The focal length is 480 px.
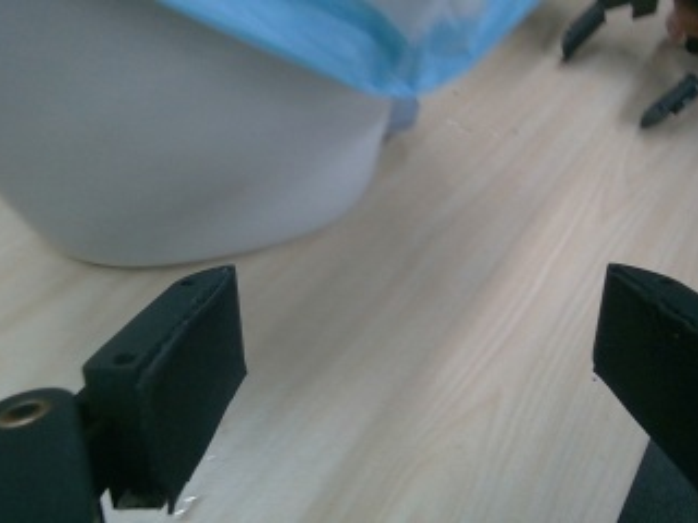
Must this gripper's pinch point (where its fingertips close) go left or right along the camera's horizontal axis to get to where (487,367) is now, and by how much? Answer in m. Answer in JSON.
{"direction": "right", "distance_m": 0.053}

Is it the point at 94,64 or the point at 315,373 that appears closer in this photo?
the point at 94,64

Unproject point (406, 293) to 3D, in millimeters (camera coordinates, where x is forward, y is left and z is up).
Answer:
(247, -31, -17)

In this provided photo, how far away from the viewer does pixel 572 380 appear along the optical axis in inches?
9.12

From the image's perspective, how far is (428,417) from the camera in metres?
0.22

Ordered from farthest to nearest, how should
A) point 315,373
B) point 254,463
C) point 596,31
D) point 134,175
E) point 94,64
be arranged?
point 596,31 > point 315,373 > point 254,463 > point 134,175 > point 94,64

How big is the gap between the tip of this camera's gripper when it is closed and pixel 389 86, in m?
0.07

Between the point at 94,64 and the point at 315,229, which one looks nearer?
the point at 94,64

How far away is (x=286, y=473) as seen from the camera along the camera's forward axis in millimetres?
199

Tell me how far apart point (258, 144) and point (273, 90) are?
2.5 centimetres

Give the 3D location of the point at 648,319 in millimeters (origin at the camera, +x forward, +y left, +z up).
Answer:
(80, -53, -10)

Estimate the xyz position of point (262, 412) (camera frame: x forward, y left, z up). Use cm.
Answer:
(21.1, 3.8, -6.7)

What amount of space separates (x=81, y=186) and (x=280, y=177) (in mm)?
74

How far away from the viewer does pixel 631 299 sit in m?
0.09

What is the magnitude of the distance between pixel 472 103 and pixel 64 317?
0.27 metres

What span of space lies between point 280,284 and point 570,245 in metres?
0.17

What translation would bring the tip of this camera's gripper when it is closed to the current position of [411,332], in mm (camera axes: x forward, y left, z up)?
(123, -16, -28)

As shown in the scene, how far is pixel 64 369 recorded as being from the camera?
211 mm

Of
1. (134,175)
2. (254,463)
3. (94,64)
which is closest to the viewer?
(94,64)

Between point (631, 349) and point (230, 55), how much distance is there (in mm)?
133

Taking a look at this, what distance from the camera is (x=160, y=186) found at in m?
0.18

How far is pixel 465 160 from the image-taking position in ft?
0.98

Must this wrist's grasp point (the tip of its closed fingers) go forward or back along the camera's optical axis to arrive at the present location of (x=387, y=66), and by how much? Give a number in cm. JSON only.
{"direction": "forward", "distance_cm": 2.3}

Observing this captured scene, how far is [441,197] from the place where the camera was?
0.921 ft

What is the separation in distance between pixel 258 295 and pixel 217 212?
50 millimetres

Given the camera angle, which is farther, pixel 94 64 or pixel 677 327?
pixel 94 64

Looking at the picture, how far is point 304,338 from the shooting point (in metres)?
0.23
